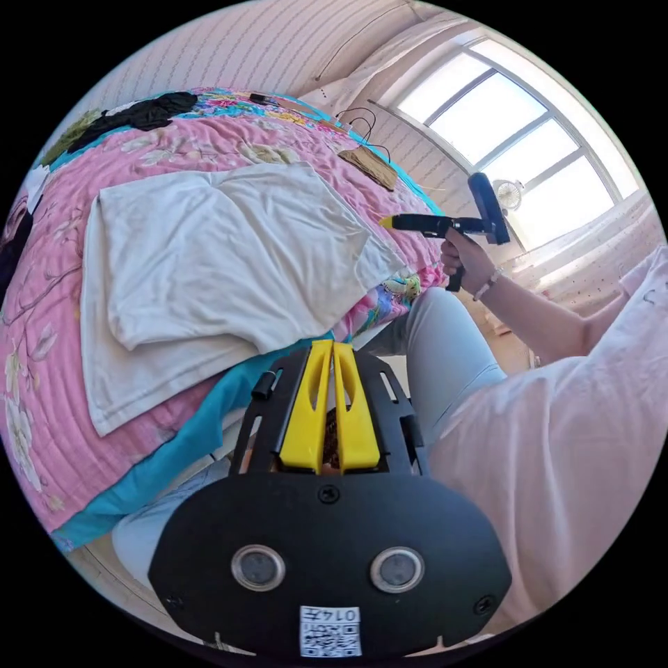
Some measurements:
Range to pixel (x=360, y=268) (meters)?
Approximately 0.275 meters.

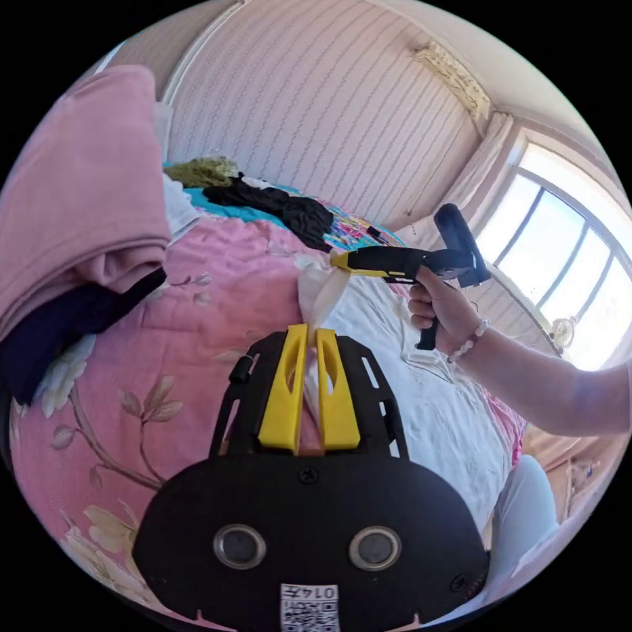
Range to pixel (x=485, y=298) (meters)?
Approximately 1.228 meters.

